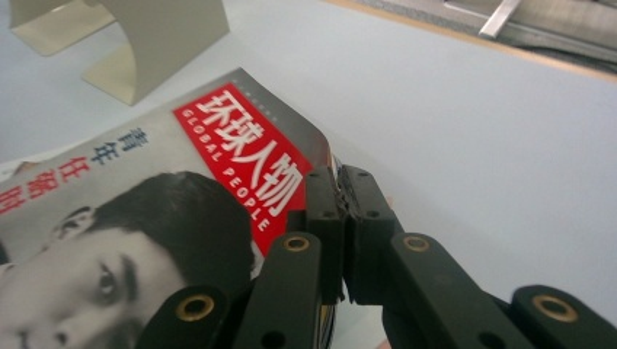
Depth of the red title block @ 248,159 from the viewer? Tell me briefly.
Depth: 20.6 cm.
Which has the larger depth value, the spot at 501,176 or the spot at 510,77? Tell me briefly.
I think the spot at 510,77.
Along the optical axis, what's the offset from the spot at 104,118 to the spot at 531,26? Tell me briefly.
The spot at 531,26 is 114.5 cm farther back.
At what distance from the camera does the spot at 553,48 appear? Tell me briefly.
Around 133.6 cm.
What distance is the spot at 616,208 from the camera at? Tell me briefly.
Depth: 21.0 cm.
